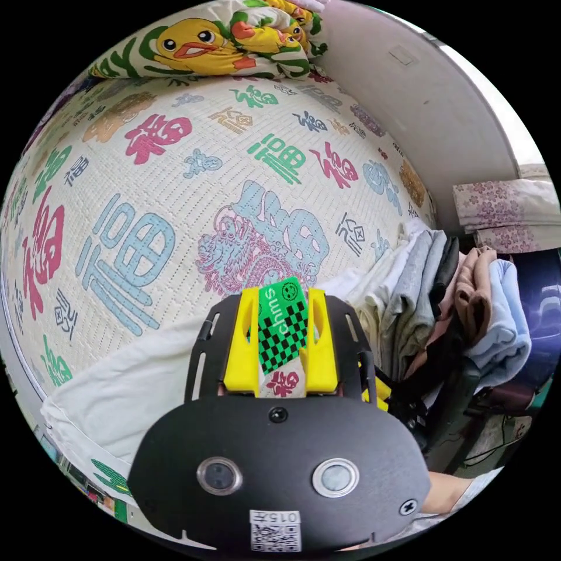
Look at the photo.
i need the depth for the spot at (x=311, y=422)
[cm] Digits only.
4.3
Please report the distance between the lens and the spot at (x=270, y=405). [cm] Digits only.
4.8
Range to the spot at (x=229, y=405), in cm? Digits only.
4.7
How far off is the spot at (x=270, y=405) from the spot at (x=329, y=400), in cm? Digits only.
2.1
Is the spot at (x=330, y=418) out past 2 cm from the camera? True or false?
true
Where along the depth axis is the spot at (x=326, y=418), counting from the camera, in cm? Digits only.
4.3
camera to the spot at (x=312, y=423) distance pls
[cm] Digits only.
4.2
Taking depth into account, what's the distance between the spot at (x=229, y=405) and the spot at (x=330, y=418), in cm? Digits only.
3.5
